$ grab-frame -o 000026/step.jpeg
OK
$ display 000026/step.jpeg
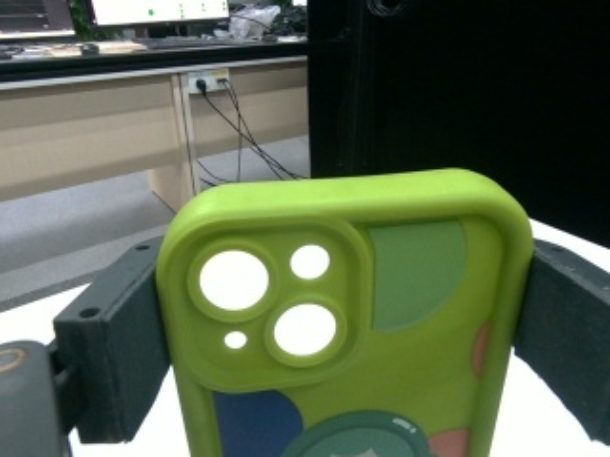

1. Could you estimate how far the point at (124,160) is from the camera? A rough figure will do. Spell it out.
sixty-three inches
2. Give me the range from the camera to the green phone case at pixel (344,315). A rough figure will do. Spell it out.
three inches
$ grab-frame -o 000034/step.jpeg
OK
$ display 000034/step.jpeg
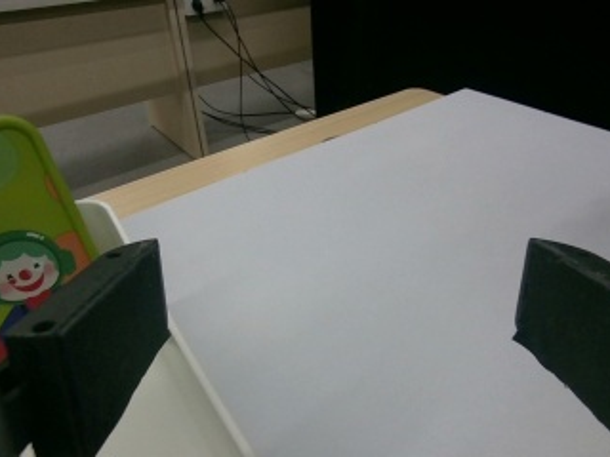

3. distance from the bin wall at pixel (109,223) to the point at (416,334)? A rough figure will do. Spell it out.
eight inches
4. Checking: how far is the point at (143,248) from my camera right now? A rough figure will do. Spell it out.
four inches
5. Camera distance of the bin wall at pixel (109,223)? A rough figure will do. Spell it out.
nine inches
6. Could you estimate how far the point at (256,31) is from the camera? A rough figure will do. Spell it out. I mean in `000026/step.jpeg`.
seventy-three inches
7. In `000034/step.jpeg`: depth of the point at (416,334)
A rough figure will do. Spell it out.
eleven inches
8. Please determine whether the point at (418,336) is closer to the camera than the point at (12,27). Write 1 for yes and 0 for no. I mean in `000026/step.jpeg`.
1
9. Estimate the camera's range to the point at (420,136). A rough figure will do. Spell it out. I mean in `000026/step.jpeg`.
fifty-three inches
